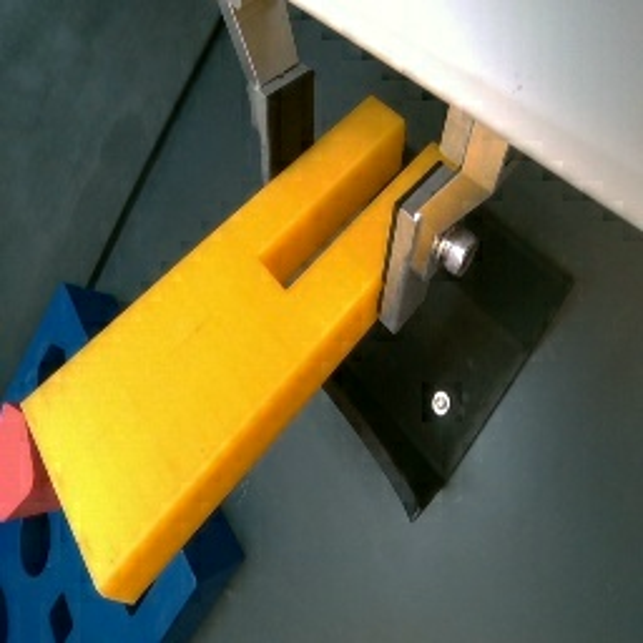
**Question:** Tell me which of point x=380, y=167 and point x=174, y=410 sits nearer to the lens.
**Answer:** Should be point x=174, y=410.

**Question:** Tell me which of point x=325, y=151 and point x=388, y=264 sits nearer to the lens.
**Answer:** Should be point x=388, y=264.

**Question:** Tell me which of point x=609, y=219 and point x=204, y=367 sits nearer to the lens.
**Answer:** Should be point x=204, y=367.

